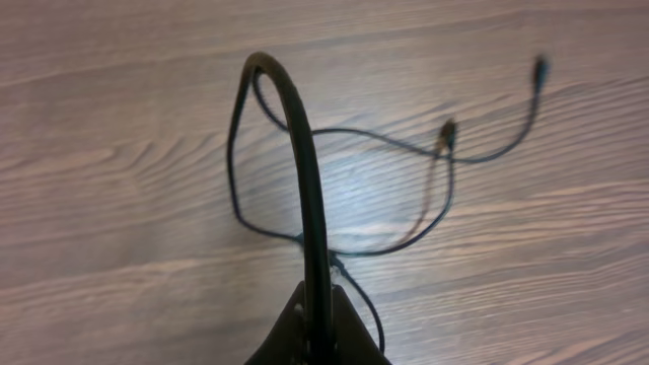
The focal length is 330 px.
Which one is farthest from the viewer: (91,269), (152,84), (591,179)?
(591,179)

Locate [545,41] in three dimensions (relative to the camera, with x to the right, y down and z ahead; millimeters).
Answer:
(264, -171, 393)

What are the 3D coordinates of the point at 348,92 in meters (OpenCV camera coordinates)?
(0.025, -0.100, 0.364)

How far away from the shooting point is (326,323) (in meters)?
0.07

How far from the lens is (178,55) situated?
354 millimetres

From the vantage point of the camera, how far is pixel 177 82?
0.35 meters

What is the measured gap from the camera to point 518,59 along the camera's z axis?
0.39m

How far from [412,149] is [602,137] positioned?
23.2 centimetres

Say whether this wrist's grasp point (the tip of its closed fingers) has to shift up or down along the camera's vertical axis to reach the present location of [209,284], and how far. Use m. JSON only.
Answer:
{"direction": "down", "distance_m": 0.067}

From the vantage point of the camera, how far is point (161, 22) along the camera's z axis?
1.171ft

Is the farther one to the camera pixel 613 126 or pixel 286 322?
pixel 613 126

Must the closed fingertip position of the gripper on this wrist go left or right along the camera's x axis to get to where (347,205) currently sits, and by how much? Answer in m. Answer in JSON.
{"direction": "right", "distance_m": 0.024}

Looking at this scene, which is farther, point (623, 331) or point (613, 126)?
point (613, 126)

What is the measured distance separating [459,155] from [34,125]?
447 mm

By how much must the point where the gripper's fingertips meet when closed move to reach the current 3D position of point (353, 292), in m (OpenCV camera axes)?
(0.029, 0.078, 0.242)

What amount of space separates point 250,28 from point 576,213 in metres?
0.42

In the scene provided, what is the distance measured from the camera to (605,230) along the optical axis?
1.208 ft

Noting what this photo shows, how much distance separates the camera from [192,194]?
1.102 feet

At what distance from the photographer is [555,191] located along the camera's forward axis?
369 mm

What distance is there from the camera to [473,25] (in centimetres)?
38.7

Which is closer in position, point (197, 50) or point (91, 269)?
point (91, 269)

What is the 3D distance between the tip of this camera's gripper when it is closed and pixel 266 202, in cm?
25.4

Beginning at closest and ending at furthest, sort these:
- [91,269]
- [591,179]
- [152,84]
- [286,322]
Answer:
[286,322] < [91,269] < [152,84] < [591,179]

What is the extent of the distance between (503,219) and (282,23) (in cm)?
32.8

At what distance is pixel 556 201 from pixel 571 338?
0.482 ft

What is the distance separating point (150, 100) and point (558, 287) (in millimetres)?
482

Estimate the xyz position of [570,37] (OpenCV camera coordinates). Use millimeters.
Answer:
(298, -178, 396)
